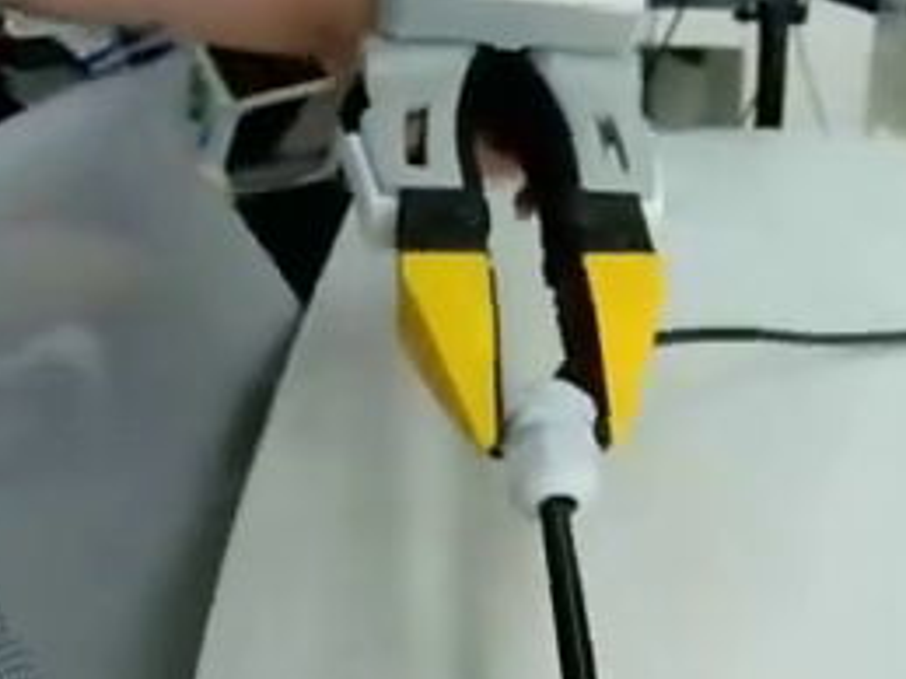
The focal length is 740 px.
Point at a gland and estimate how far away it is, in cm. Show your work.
Pixel: (550, 435)
Endpoints: (503, 450), (597, 440)
Span in the image = sqrt((597 - 503)**2 + (450 - 440)**2) = 95 px
True span ~ 2.0 cm
Depth = focal length * true span / span in the image = 740 * 2.0 / 95 = 15.6 cm
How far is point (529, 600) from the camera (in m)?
0.23
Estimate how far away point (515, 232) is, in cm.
44.9
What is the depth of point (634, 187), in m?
0.19
